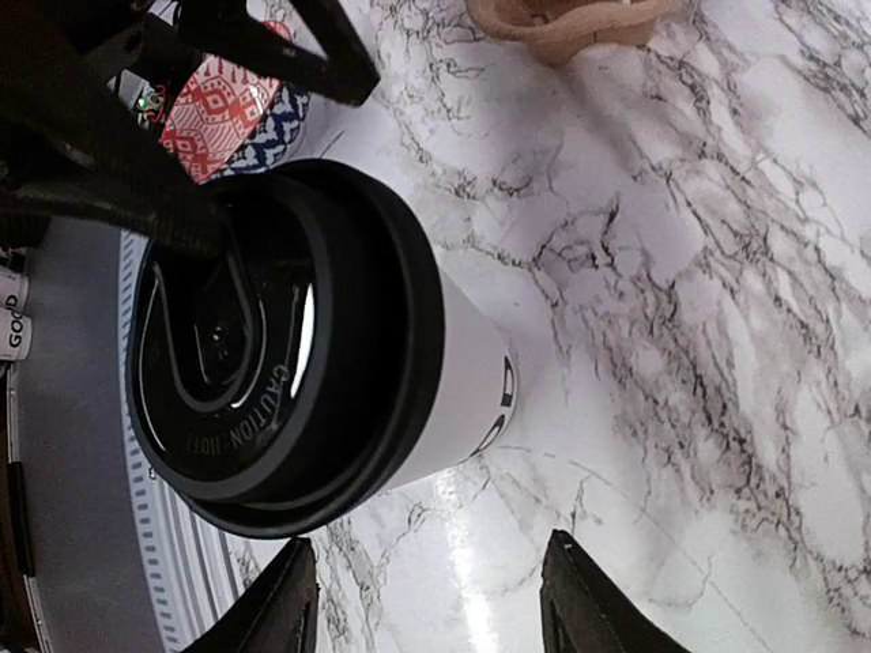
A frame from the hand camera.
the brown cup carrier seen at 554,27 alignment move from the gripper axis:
52 mm right and 125 mm up.
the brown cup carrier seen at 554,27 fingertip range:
189 mm.
